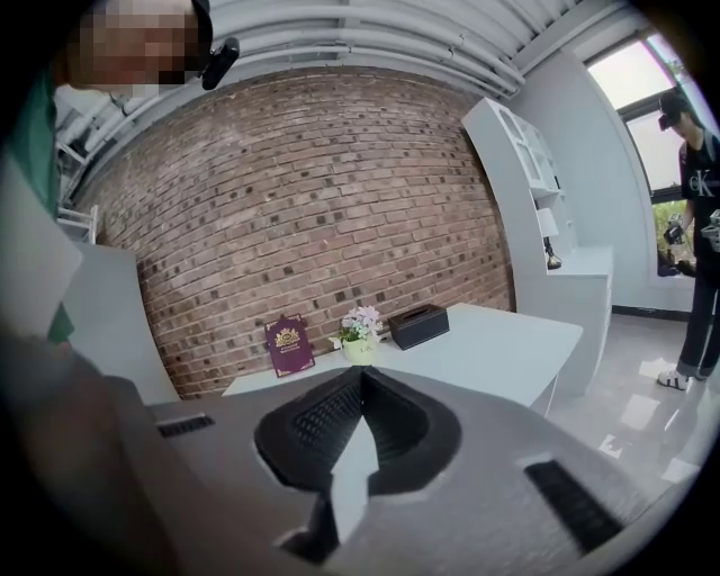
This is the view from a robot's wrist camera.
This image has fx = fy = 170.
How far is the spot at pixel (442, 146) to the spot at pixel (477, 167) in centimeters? about 30.9 cm
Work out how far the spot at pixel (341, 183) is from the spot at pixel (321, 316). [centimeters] about 62.3 cm
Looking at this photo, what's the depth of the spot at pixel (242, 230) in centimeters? about 64.4 cm
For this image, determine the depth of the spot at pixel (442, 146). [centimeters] about 85.2 cm
